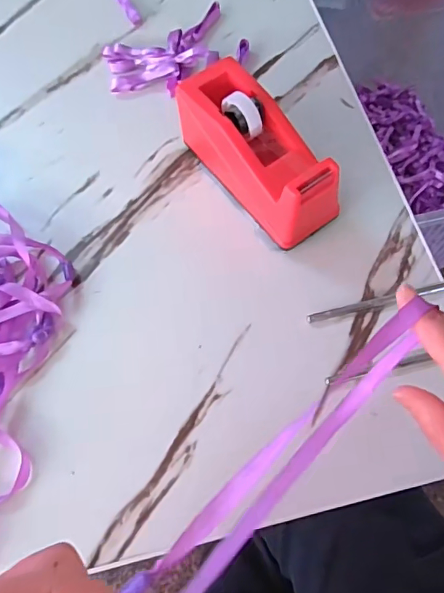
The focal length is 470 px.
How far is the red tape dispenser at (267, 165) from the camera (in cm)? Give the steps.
Opposite edges: (190, 76), (325, 224)
Actual size ≈ 16.3 cm
Apparent size = √((325 − 190)² + (224 − 76)²) = 200 px
Depth = focal length × actual size ÷ apparent size = 470 × 16.3 ÷ 200 = 38.3 cm
